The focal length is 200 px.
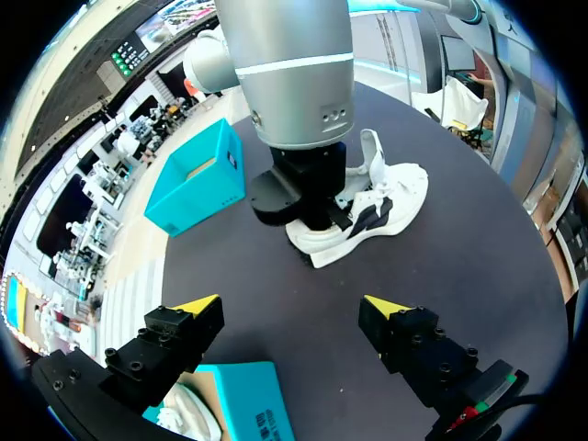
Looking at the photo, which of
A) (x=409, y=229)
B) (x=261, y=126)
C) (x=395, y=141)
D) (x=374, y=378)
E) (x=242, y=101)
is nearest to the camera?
(x=261, y=126)

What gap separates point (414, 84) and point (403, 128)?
294.8 cm

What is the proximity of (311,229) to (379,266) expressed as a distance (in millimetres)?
134

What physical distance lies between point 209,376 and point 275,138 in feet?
0.88

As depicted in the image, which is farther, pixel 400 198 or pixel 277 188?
pixel 400 198

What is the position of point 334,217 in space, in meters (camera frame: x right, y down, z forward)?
(0.052, -0.009, 0.232)

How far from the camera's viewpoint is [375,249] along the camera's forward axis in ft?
1.05

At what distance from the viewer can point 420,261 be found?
0.900 ft

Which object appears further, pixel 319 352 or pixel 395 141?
pixel 395 141

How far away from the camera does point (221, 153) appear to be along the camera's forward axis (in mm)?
471

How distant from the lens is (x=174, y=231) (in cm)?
54.3

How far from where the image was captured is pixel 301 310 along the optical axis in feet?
1.01

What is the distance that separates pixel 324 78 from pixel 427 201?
33.8 cm

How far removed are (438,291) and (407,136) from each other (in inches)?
16.43

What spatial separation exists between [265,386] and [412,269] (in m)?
0.30

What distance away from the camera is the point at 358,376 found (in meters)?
0.21

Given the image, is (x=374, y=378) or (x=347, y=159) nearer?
(x=374, y=378)

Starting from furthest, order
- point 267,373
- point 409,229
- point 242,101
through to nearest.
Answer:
point 242,101, point 409,229, point 267,373

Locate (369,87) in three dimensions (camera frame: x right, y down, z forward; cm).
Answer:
(35.2, -62.5, 67.2)

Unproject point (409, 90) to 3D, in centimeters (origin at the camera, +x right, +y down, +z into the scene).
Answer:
(94.5, -108.7, 107.5)

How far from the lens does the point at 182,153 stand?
0.70 m

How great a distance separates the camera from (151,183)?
11.667 feet

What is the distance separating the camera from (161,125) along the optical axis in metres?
5.37
